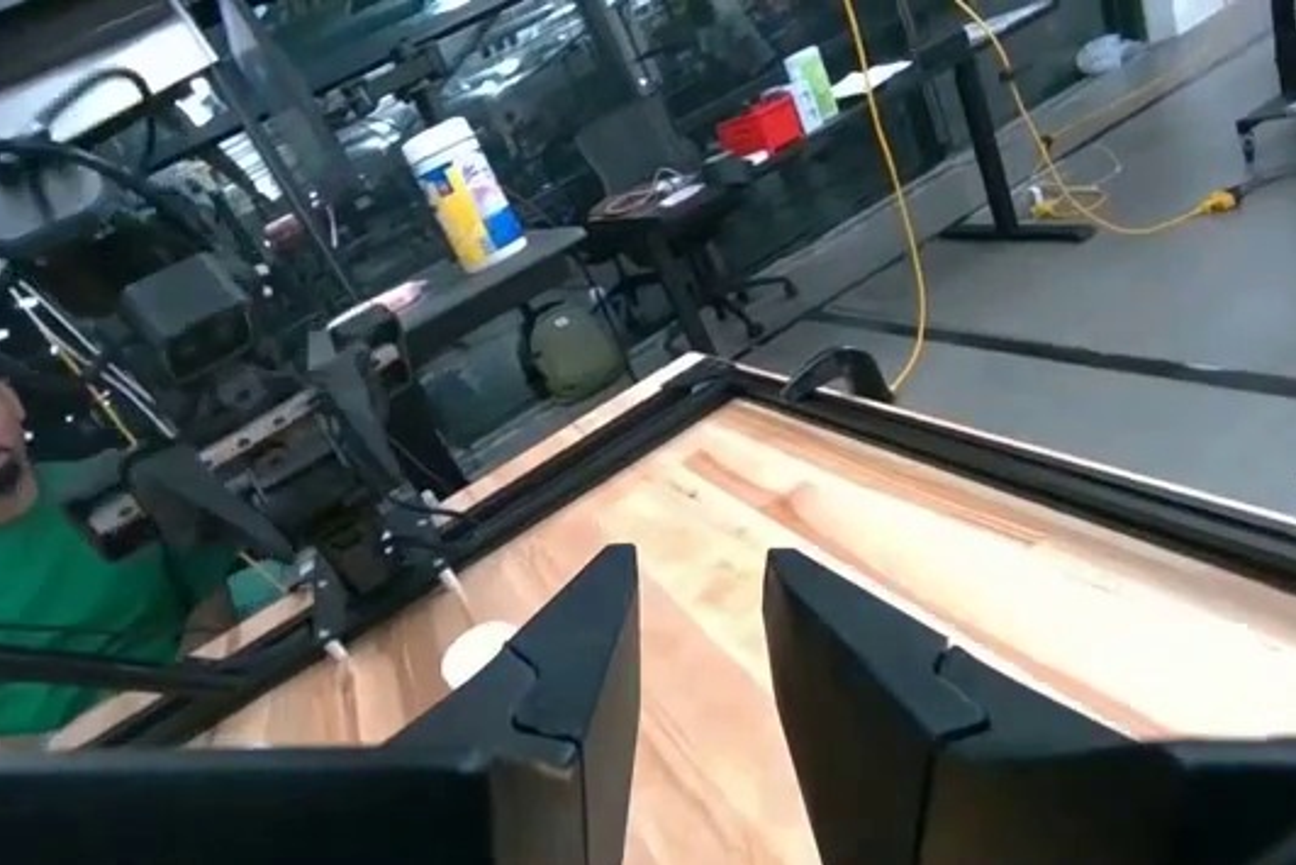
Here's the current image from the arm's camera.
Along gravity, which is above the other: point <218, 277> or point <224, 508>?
point <218, 277>
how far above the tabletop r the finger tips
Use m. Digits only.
0.233
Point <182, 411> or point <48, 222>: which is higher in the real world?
point <48, 222>
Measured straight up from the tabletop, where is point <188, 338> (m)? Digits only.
0.280
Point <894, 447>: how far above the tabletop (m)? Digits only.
0.000
